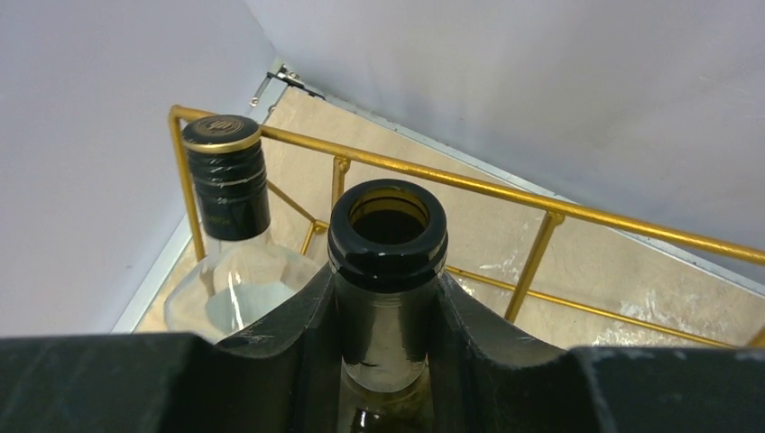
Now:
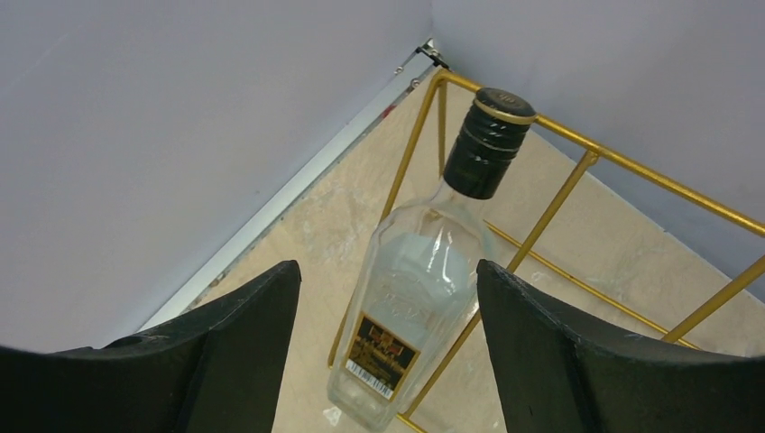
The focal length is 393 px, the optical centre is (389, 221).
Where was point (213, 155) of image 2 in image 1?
[45, 246]
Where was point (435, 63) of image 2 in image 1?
[288, 85]
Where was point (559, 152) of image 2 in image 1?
[427, 145]
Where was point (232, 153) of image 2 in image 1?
[72, 237]
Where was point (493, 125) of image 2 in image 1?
[212, 161]
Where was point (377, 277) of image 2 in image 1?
hidden
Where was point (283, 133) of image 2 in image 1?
[133, 199]
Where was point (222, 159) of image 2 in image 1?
[61, 246]
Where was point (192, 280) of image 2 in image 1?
hidden
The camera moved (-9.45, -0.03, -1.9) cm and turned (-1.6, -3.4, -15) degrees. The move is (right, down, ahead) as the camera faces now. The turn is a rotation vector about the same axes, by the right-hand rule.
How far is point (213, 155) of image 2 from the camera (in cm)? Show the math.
Match in image 1: (45, 246)
Lens distortion: small
Without the rotation = (45, 246) rotated by (1.6, 3.4, 15) degrees = (90, 151)
Parallax in x = 90 - 213 = -123 px
Pixels from centre = 90 - 389 = -299 px
Depth = (focal length * move right - pixels from centre * move ahead) / parallax = (393 * (-9.45) - (-299) * (-1.9)) / (-123) = (-3713.85 - 568.1) / (-123) = -4281.95 / (-123) = 34.8 cm
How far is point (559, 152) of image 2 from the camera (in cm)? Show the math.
Match in image 1: (427, 145)
Lens distortion: small
Without the rotation = (427, 145) rotated by (1.6, 3.4, 15) degrees = (471, 149)
Parallax in x = 471 - 559 = -88 px
Pixels from centre = 471 - 389 = 82 px
Depth = (focal length * move right - pixels from centre * move ahead) / parallax = (393 * (-9.45) - 82 * (-1.9)) / (-88) = (-3713.85 - (-155.8)) / (-88) = -3558.05 / (-88) = 40.4 cm
